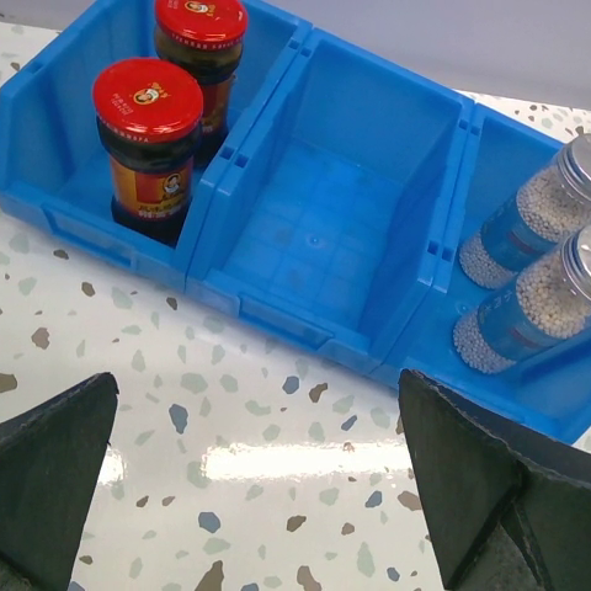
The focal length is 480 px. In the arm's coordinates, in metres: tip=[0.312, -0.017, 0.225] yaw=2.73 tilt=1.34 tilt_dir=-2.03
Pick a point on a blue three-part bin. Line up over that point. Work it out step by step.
Blue three-part bin: at (352, 175)
Where the gripper would land: (207, 476)
Gap right in the picture ~ 0.124 m
Gap up in the picture ~ 0.290 m
Picture right, in the arm's axes = (cos(yaw), sin(yaw)) = (cos(2.73), sin(2.73)) = (-0.916, 0.400)
Picture up, in the arm's axes = (-sin(yaw), cos(yaw)) = (-0.400, -0.916)
Move = gap right * picture right + gap up * picture up = 0.124 * (-0.916, 0.400) + 0.290 * (-0.400, -0.916) = (-0.230, -0.216) m
Goal = tip + move = (0.312, -0.017) + (-0.230, -0.216) = (0.082, -0.233) m
Length of the move = sqrt((-0.230)**2 + (-0.216)**2) = 0.316 m
Lined up already (within 0.02 m)? 0.316 >= 0.02, so no
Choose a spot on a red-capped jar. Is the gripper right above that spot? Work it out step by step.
Red-capped jar: at (147, 99)
Where the gripper would land: (207, 476)
Gap right in the picture ~ -0.061 m
Gap up in the picture ~ 0.195 m
Picture right, in the arm's axes = (cos(yaw), sin(yaw)) = (cos(2.73), sin(2.73)) = (-0.916, 0.400)
Picture up, in the arm's axes = (-sin(yaw), cos(yaw)) = (-0.400, -0.916)
Move = gap right * picture right + gap up * picture up = -0.061 * (-0.916, 0.400) + 0.195 * (-0.400, -0.916) = (-0.022, -0.203) m
Goal = tip + move = (0.312, -0.017) + (-0.022, -0.203) = (0.290, -0.220) m
Length of the move = sqrt((-0.022)**2 + (-0.203)**2) = 0.204 m
Lined up (within 0.02 m)? 0.204 >= 0.02, so no
